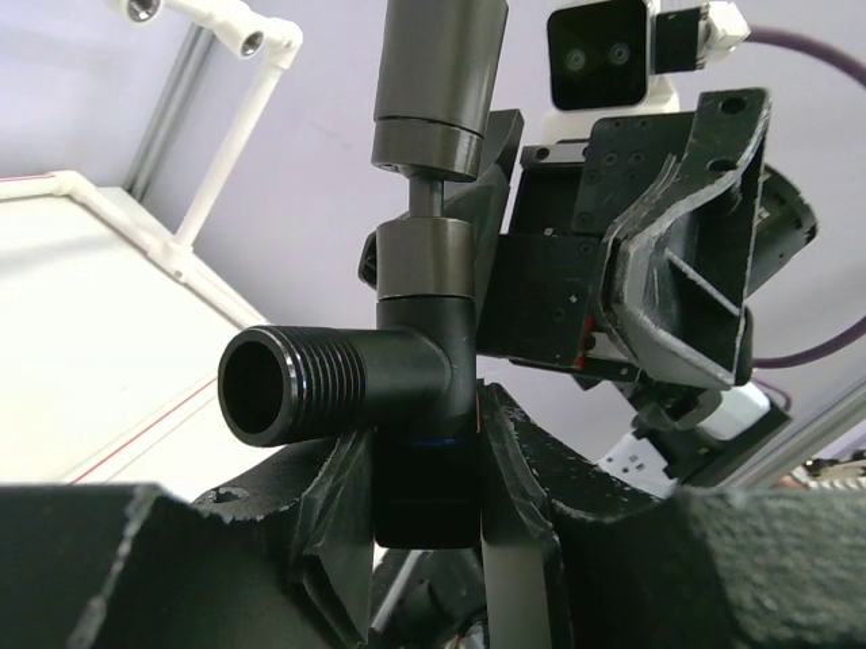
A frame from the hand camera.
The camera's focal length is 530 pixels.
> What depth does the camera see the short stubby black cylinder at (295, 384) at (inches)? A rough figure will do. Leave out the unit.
3
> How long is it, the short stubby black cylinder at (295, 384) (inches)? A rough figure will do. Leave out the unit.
2
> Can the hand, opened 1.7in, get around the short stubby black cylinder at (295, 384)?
yes
